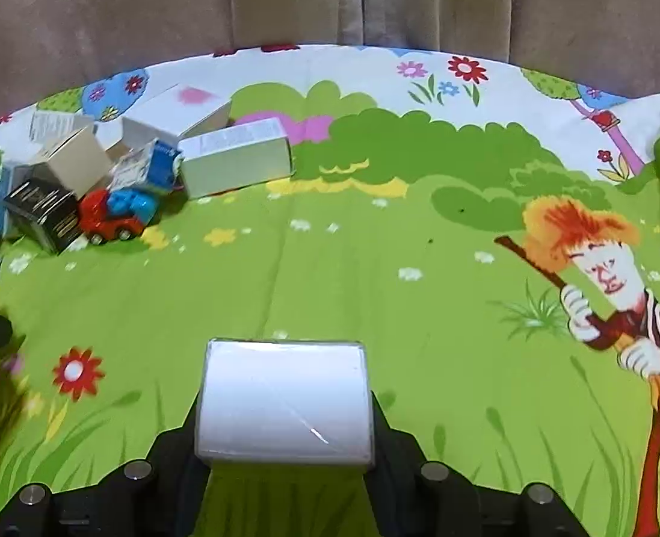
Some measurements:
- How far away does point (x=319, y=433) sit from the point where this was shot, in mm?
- Somewhere near 82 mm.
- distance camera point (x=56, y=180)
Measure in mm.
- It's 246 mm away.
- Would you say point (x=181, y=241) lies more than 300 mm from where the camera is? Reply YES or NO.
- NO.
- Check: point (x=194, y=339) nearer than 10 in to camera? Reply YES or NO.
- YES.
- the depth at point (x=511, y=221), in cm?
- 24.2 cm from the camera.
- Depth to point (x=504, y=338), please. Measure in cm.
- Maybe 17.6 cm.
